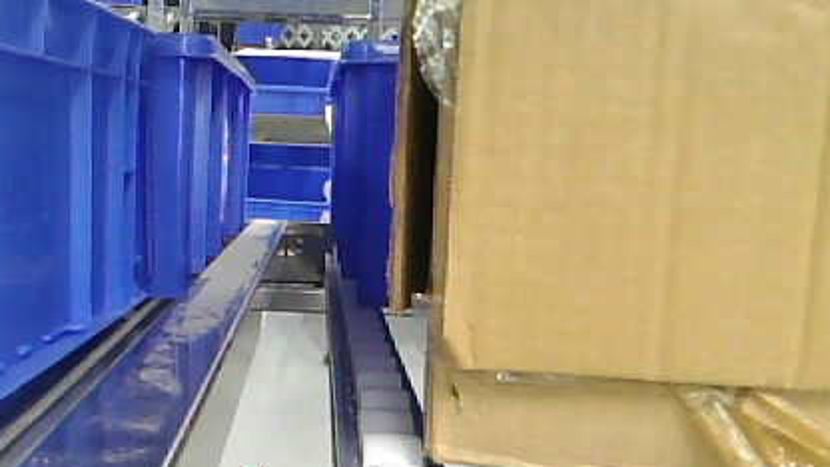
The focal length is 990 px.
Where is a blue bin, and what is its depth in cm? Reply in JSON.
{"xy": [362, 90], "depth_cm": 61.3}
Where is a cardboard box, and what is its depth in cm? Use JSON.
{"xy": [667, 206], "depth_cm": 29.5}
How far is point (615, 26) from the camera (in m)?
0.290
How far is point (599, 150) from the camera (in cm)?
29.5
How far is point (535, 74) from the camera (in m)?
0.295
